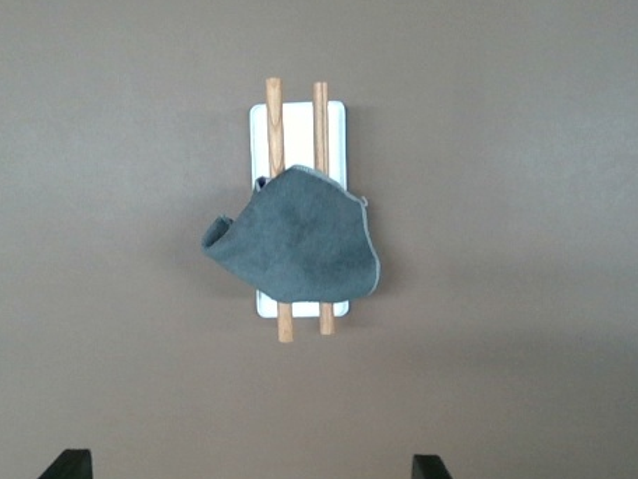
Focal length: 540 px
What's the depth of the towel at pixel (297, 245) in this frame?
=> Around 19.7 inches.
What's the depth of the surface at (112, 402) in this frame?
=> Around 25.1 inches.
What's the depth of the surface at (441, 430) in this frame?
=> Around 25.2 inches.
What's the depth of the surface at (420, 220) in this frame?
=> Around 24.7 inches.
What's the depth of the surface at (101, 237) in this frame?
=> Around 24.7 inches.
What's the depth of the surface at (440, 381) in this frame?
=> Around 25.1 inches.
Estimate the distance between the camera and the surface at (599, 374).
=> Around 25.1 inches.
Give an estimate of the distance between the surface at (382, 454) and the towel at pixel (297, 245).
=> Around 12.0 inches.
